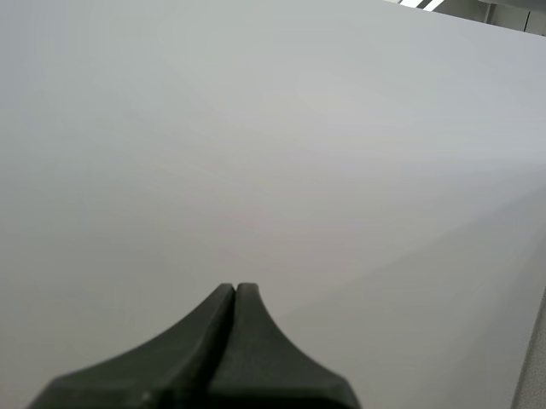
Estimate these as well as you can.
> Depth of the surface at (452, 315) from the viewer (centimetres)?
45.2cm.
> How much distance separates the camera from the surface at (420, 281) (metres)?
0.444m.
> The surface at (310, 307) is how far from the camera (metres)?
0.443m.
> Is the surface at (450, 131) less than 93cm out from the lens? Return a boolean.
True
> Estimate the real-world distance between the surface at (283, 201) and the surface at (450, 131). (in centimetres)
23.3cm.
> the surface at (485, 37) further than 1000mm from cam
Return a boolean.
False
